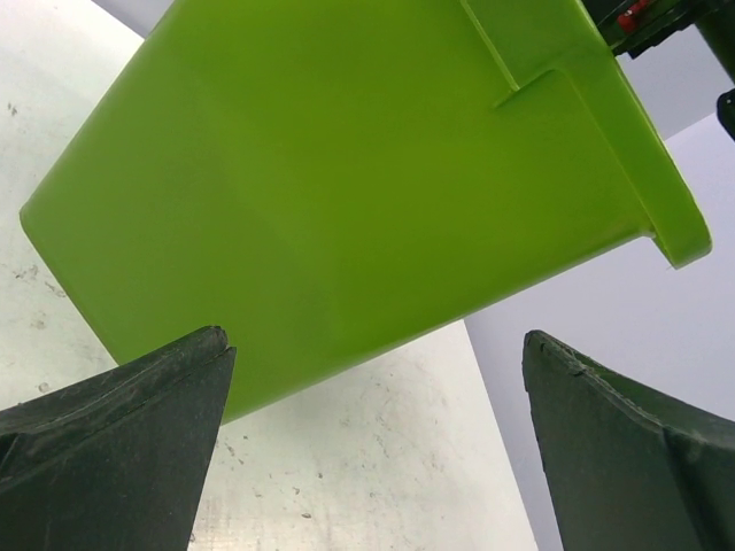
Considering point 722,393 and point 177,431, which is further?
point 722,393

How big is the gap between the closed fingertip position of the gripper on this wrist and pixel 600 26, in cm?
15.9

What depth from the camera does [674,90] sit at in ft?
2.719

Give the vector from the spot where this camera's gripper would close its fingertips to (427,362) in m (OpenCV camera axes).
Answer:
(0.095, 0.120, 0.639)

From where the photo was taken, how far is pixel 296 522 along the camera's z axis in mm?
441

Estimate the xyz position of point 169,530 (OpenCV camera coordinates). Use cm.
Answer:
(-4.4, 5.7, 11.1)

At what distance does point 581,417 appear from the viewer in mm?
100

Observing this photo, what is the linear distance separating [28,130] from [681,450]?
50.6 cm

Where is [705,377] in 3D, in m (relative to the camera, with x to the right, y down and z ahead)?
(0.544, 0.163, 0.763)

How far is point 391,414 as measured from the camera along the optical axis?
2.086 ft

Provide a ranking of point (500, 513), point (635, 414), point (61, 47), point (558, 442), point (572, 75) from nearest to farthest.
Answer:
point (635, 414)
point (558, 442)
point (572, 75)
point (61, 47)
point (500, 513)

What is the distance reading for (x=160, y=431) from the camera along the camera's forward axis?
0.106 meters

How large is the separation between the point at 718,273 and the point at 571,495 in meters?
0.886

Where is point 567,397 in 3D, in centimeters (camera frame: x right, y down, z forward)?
(4.5, 2.7, 10.8)

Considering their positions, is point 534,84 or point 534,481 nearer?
point 534,84

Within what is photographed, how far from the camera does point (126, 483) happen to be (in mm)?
93

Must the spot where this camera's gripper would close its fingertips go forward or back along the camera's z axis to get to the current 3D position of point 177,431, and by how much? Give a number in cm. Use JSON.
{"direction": "back", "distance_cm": 3.5}

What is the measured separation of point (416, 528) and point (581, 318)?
53.9 centimetres

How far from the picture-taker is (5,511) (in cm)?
6.6

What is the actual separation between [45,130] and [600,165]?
17.92 inches

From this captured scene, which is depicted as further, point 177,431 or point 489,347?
point 489,347

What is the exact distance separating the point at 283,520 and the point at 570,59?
41.6 cm

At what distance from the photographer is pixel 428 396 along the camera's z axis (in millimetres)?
740

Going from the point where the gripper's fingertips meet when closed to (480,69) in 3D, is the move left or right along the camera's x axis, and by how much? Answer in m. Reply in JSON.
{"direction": "right", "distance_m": 0.039}

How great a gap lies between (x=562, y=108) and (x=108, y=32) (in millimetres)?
575

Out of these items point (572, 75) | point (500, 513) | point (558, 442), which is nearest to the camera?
point (558, 442)

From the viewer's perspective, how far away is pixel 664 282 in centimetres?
85.1
